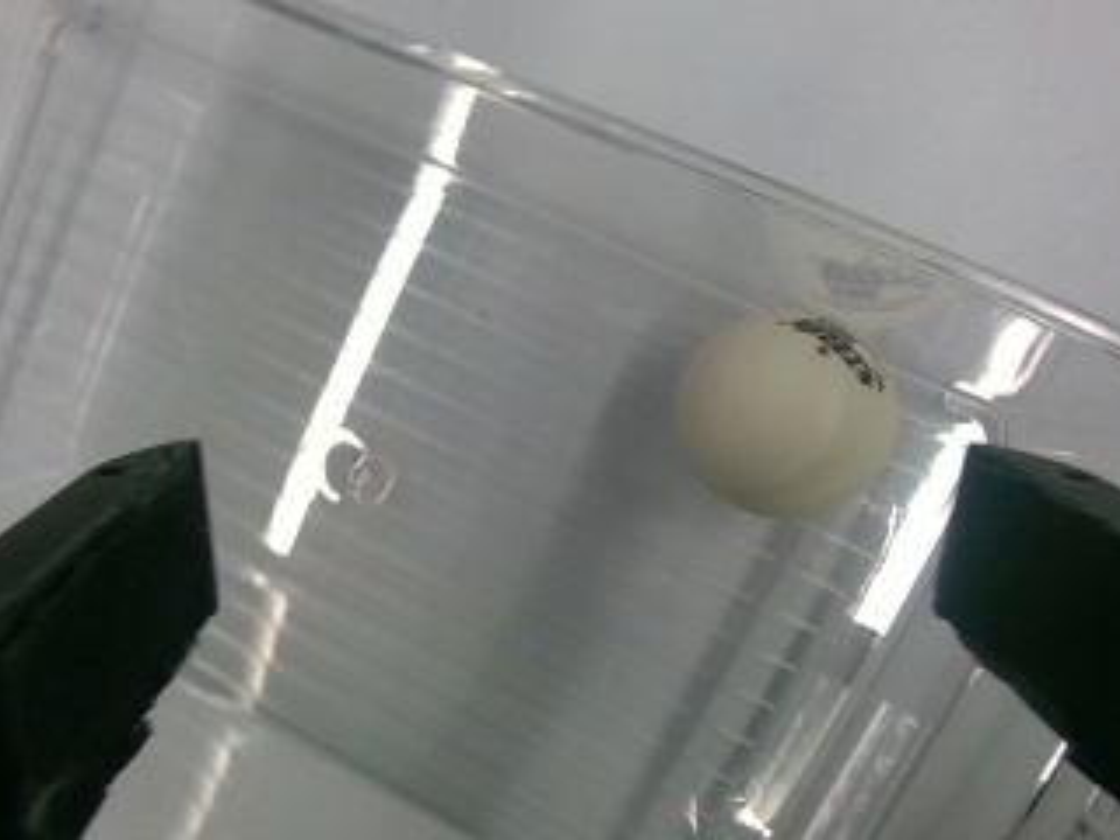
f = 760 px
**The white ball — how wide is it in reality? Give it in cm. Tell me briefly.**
About 3.8 cm.

